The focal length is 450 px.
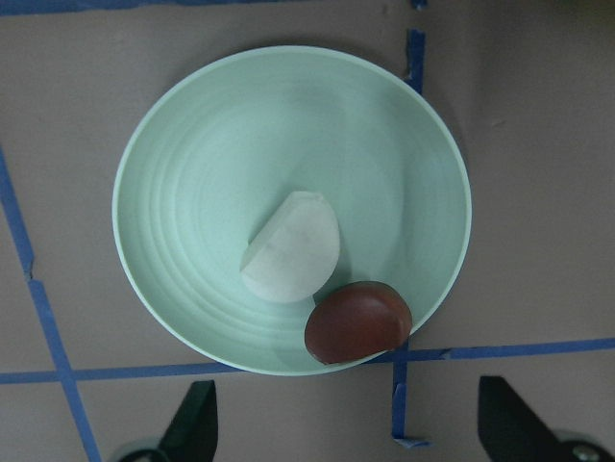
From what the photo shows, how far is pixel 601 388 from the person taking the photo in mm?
339

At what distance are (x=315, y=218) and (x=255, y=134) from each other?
60mm

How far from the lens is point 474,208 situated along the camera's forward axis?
275 mm

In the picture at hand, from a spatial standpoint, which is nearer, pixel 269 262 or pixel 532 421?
pixel 532 421

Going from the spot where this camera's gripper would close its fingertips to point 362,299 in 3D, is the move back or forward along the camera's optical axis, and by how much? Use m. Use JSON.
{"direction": "forward", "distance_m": 0.096}

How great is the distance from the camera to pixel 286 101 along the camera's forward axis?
0.240m

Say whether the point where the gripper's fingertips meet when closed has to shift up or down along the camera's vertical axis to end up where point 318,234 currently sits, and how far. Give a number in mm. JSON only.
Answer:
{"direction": "up", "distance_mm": 57}

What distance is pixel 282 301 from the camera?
246 mm

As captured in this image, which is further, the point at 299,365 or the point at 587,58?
the point at 299,365

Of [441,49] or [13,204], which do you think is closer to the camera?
[441,49]

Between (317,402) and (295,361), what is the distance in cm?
6.6

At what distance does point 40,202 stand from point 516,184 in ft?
0.936

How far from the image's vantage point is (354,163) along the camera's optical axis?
257 millimetres

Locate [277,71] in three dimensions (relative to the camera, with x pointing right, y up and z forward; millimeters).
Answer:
(-17, 81, 224)

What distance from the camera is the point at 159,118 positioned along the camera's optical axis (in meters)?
0.225

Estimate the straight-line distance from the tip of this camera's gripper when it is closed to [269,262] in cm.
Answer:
9.3

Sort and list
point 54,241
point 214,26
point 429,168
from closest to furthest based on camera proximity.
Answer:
1. point 214,26
2. point 429,168
3. point 54,241

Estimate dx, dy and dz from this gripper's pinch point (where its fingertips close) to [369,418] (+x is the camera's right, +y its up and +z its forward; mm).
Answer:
(33, -85, 184)

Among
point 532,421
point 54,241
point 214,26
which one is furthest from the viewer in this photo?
point 54,241

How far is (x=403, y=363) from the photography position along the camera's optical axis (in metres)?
0.323

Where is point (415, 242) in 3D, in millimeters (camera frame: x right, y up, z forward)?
(65, -6, 274)

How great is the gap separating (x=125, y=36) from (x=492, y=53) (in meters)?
0.194

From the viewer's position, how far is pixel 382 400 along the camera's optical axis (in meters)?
0.337

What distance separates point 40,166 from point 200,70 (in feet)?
0.387

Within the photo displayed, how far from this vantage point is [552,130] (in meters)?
0.257

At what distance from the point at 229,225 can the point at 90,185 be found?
0.084 m

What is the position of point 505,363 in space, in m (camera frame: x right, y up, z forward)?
(0.143, -0.095, 0.326)
